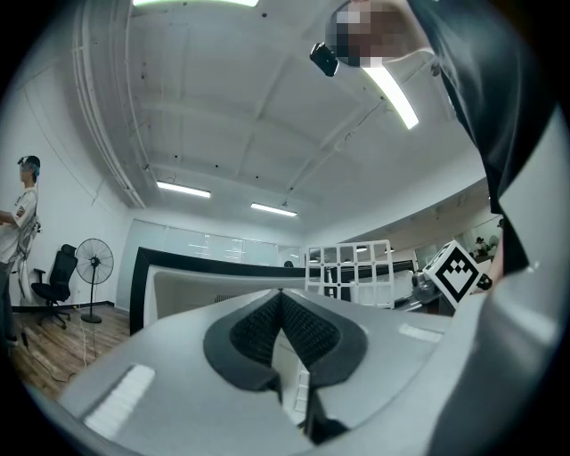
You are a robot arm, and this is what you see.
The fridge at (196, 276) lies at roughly 19 cm from the camera.
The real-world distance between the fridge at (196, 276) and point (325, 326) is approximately 21 cm.
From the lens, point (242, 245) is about 433 cm away.
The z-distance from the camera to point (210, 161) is 308 cm.
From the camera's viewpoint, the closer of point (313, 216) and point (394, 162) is point (394, 162).
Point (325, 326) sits 6 cm from the camera.
